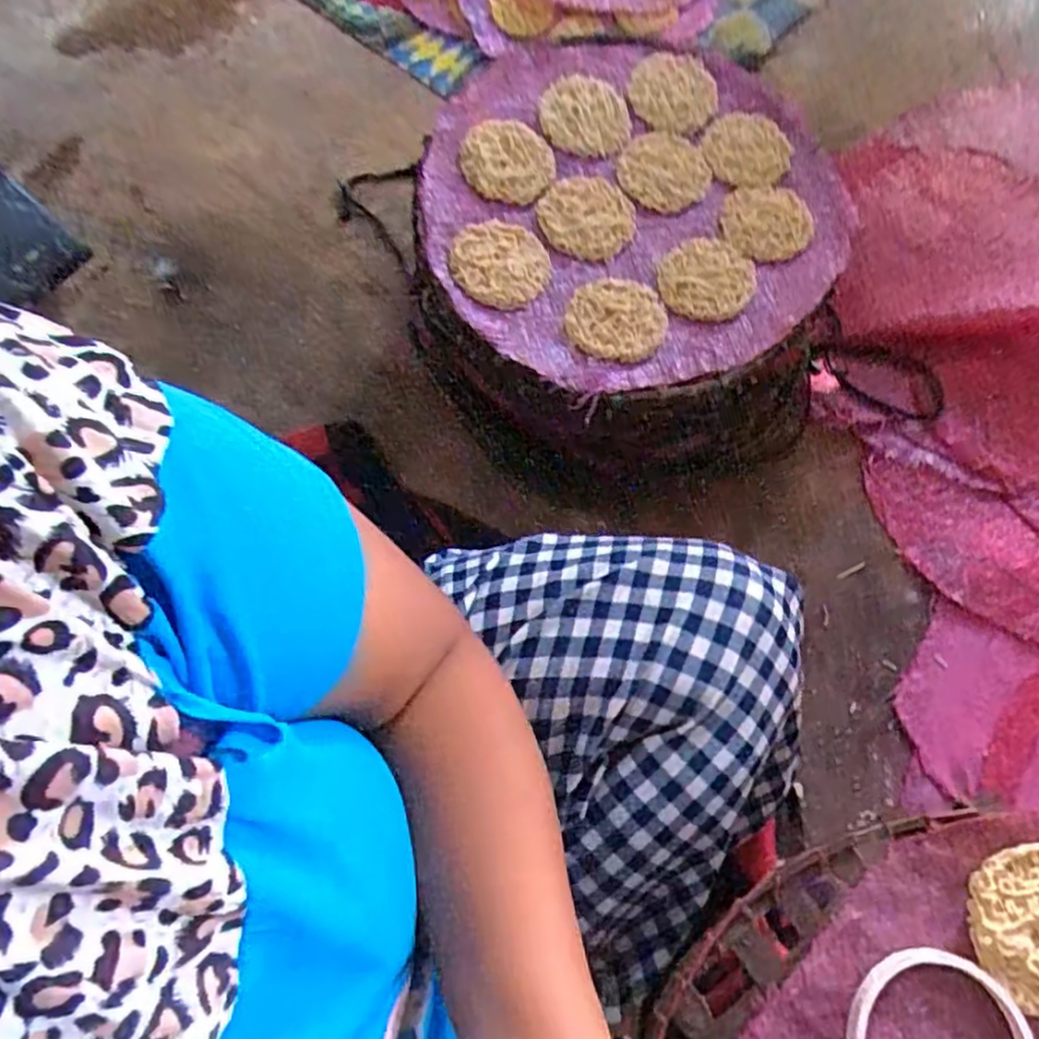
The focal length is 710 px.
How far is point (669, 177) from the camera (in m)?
0.588
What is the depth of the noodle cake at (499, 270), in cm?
54.8
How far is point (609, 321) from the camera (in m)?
0.536
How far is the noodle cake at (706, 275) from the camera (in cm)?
56.0
